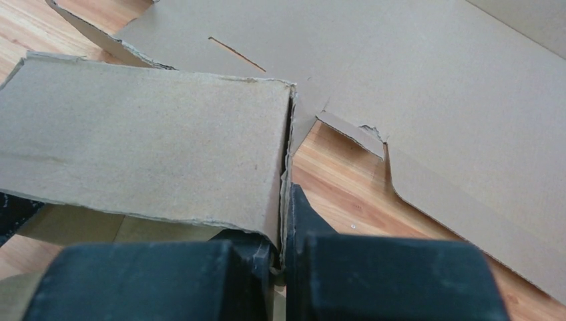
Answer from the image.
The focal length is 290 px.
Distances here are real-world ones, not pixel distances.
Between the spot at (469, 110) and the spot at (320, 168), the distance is 17.0 cm.
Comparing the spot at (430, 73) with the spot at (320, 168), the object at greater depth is the spot at (430, 73).
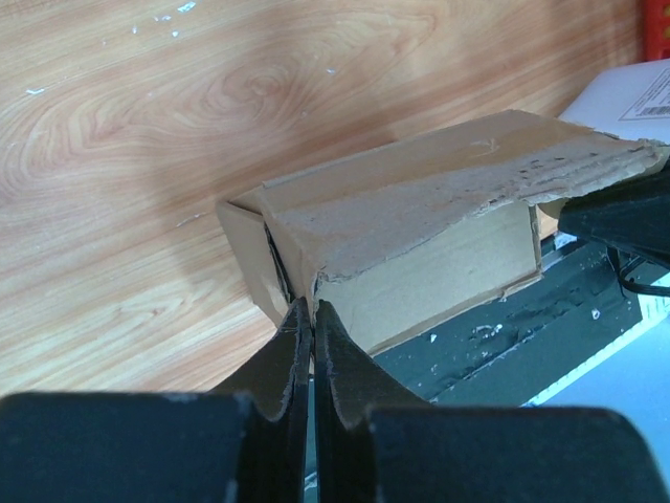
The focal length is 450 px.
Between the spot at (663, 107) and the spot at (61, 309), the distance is 33.5 cm.
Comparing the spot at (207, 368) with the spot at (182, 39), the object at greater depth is the spot at (207, 368).
